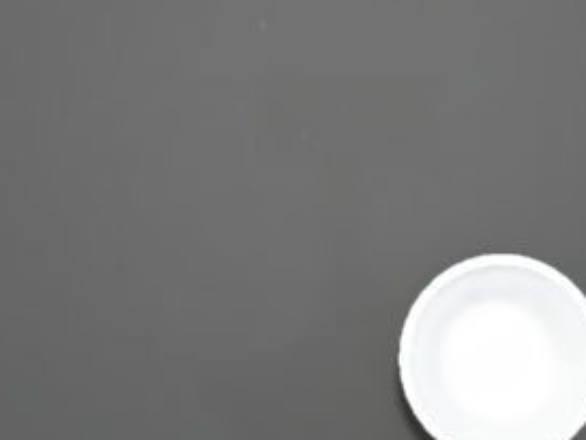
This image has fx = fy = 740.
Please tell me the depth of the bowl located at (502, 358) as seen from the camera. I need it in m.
0.303 m
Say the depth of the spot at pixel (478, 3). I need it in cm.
32.8 cm
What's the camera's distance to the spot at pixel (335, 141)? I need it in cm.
32.3 cm
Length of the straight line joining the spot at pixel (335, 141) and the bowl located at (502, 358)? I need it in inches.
4.6 in
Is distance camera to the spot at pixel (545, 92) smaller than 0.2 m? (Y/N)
N
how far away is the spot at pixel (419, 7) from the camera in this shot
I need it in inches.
13.0 in
